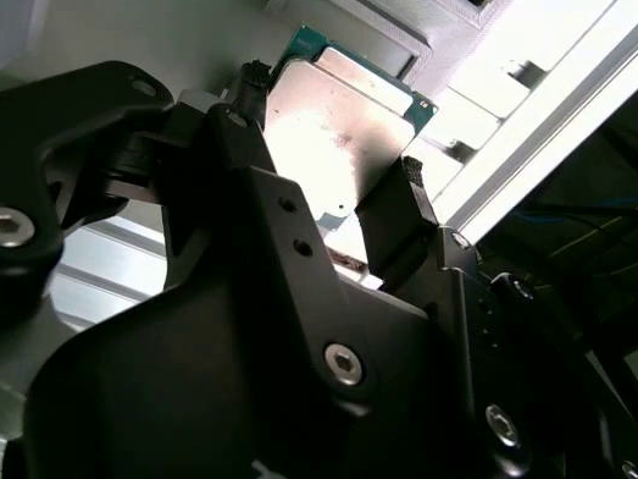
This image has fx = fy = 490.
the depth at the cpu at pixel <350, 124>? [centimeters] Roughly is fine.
around 15 cm

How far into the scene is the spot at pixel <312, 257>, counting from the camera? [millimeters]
around 85 mm

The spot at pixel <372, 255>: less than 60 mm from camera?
no

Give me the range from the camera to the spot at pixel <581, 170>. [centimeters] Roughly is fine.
around 122 cm

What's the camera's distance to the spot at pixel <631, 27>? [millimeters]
around 187 mm

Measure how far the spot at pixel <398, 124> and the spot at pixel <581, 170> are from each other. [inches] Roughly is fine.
around 49 in

